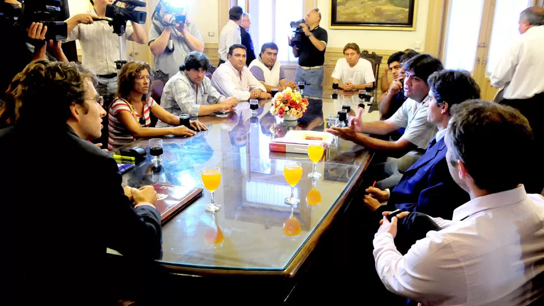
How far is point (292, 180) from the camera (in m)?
1.571
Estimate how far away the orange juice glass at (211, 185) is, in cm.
149.1
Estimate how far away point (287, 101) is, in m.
2.824
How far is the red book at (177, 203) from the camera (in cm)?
151.4
